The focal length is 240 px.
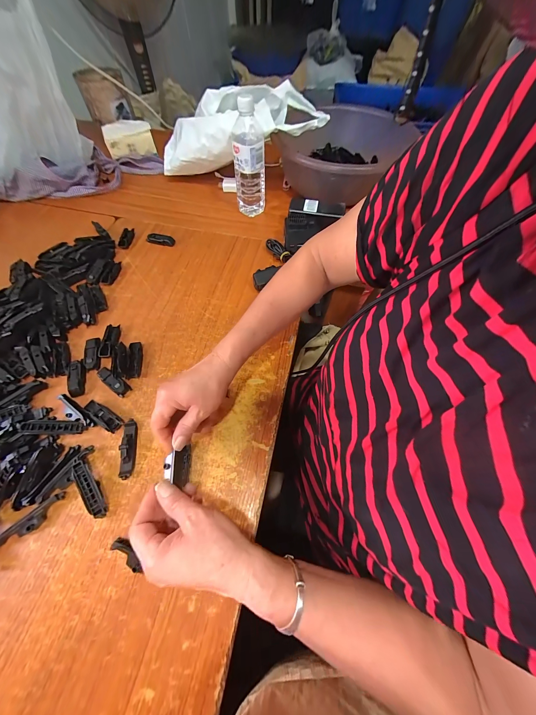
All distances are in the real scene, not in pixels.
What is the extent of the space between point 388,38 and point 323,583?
2.58 m

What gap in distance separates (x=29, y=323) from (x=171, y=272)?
264 mm

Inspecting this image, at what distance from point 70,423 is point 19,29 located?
2.479 feet

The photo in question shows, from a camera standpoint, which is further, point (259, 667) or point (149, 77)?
point (149, 77)

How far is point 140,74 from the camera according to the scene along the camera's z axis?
1.08 meters

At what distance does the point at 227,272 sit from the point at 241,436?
34.4 cm

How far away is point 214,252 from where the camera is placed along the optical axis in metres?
0.55

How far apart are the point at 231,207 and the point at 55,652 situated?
81.2 centimetres

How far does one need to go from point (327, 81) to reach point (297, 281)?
183.1 cm

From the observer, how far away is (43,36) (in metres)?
0.54

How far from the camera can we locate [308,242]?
352 mm

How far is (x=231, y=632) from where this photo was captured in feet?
0.88

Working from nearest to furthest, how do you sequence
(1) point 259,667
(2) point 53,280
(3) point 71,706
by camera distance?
1. (3) point 71,706
2. (1) point 259,667
3. (2) point 53,280

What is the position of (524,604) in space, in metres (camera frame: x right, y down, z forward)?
(0.137, 0.132, 0.130)

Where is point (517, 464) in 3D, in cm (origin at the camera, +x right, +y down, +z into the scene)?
(14.6, 6.2, 14.2)

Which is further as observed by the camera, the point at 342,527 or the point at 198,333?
the point at 198,333

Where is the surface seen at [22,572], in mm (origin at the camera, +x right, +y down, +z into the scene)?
(-291, 255, 289)

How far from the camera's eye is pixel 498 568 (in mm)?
142

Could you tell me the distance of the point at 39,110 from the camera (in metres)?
0.55

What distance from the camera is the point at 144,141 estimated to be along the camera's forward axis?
0.72 m

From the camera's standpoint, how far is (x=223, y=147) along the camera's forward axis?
0.57 meters

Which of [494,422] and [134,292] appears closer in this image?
[494,422]

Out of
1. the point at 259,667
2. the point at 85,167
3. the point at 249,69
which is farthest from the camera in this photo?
the point at 249,69
